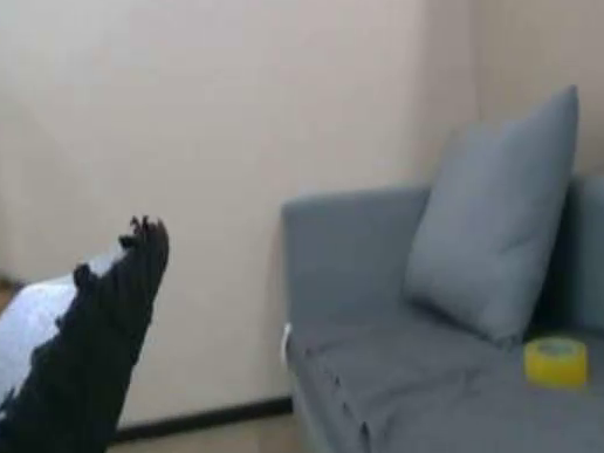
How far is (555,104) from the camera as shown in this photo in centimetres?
131.4

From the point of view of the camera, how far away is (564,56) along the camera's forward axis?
1.561 m

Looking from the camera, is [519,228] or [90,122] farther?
[90,122]

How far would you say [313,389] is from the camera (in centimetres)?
124.9

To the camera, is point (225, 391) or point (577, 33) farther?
point (225, 391)

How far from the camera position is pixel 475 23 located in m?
2.089

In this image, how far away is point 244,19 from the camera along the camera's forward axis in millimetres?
1996

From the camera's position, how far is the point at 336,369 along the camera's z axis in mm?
1223

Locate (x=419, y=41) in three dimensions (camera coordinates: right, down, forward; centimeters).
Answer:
(43.6, -51.0, 207.9)

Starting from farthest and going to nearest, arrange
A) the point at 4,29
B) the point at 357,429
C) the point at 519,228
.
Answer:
1. the point at 4,29
2. the point at 519,228
3. the point at 357,429

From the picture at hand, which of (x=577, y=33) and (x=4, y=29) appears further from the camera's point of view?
(x=4, y=29)

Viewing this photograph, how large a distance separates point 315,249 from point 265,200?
245 millimetres

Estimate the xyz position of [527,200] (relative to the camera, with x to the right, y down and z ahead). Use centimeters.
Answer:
(53.7, -4.6, 131.4)

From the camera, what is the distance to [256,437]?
189.2 cm

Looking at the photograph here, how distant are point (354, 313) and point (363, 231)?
214mm

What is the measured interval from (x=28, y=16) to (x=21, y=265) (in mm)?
595

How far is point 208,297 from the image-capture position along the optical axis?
2.003 m

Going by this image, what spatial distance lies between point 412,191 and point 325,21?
55.0 centimetres

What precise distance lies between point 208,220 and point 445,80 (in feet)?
3.090

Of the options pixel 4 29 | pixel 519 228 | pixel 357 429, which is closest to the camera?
pixel 357 429

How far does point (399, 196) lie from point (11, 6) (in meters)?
1.322

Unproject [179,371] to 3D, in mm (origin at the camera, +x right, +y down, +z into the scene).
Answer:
(-412, 374, 1992)

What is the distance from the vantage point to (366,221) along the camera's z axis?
190.7cm
